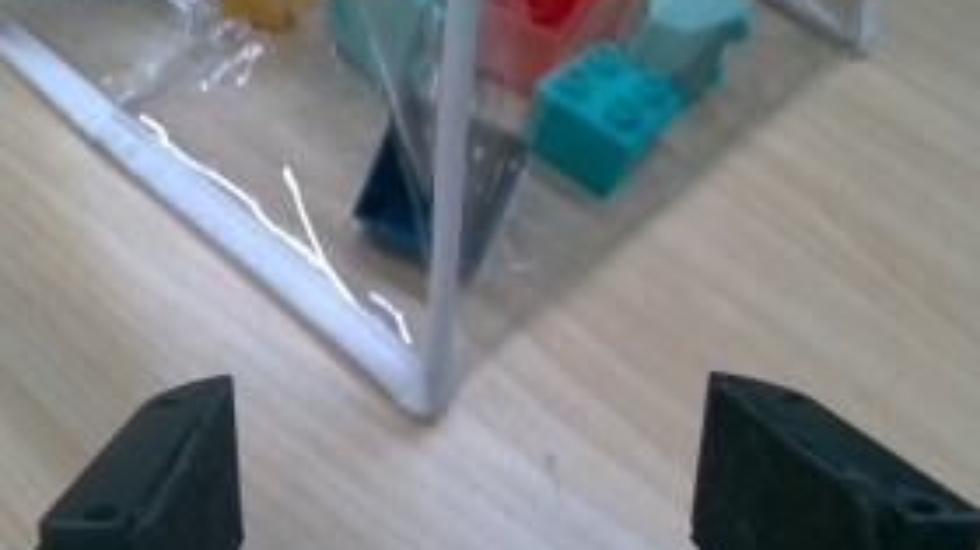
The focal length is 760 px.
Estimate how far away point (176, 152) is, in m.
0.19
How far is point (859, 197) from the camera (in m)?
0.24
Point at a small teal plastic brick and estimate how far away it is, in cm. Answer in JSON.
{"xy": [603, 103], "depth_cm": 20.5}
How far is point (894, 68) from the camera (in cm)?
28.2
